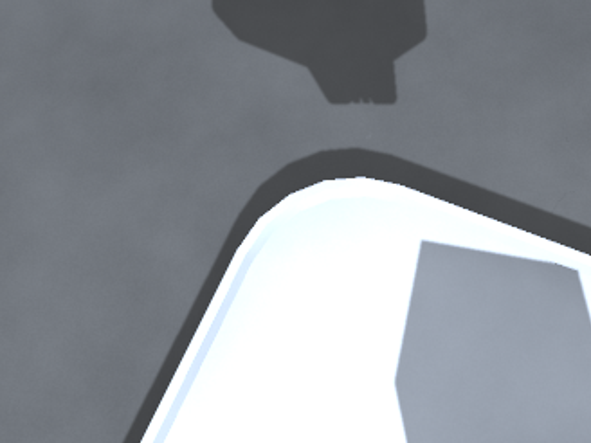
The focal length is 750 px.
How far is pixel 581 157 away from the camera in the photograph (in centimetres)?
25.2

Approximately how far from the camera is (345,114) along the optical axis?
0.272 metres

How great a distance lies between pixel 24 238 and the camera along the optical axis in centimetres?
27.8

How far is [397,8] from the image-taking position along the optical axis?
0.928 ft

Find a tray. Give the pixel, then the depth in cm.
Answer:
[539,413], 22.7 cm

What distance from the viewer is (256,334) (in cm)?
25.0

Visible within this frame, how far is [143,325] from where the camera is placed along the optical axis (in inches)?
10.26
